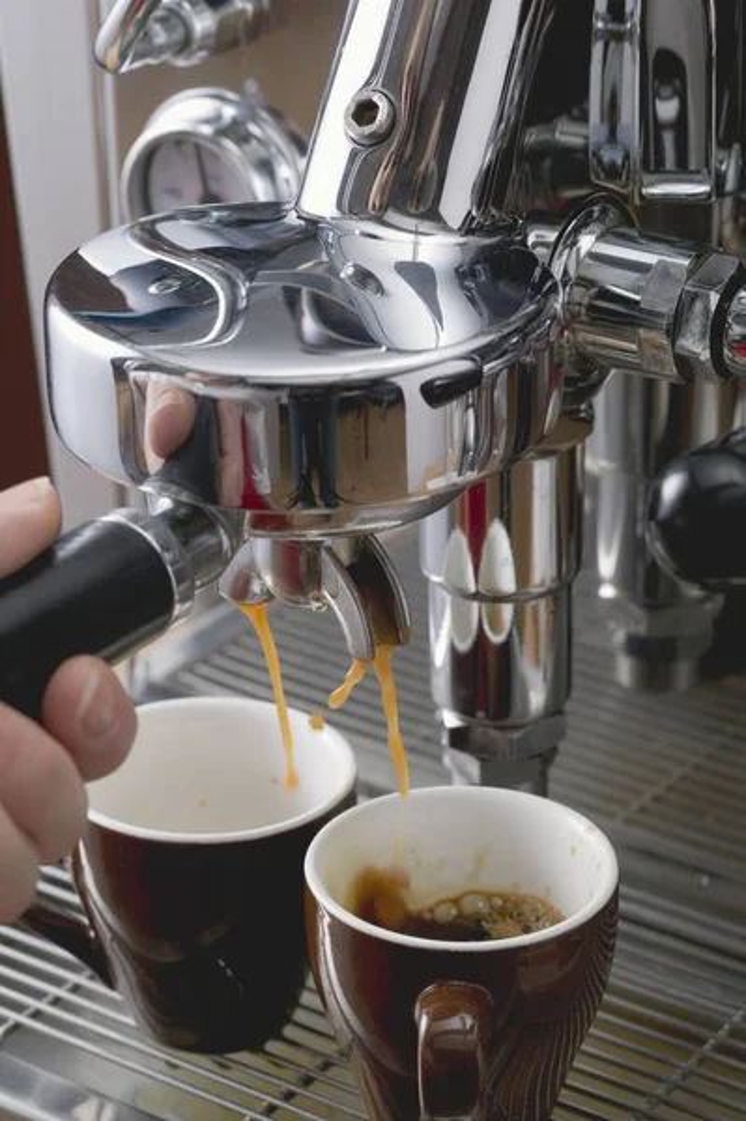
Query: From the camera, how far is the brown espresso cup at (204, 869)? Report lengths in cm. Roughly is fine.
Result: 60 centimeters
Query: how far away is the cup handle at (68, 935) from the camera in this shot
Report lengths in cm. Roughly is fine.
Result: 62 centimeters
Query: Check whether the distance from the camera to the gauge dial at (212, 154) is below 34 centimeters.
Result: no
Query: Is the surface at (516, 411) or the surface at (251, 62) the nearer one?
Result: the surface at (516, 411)
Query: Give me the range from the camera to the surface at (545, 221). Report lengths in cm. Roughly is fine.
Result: 59 centimeters
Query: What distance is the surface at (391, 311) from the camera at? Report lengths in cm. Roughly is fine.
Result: 51 centimeters
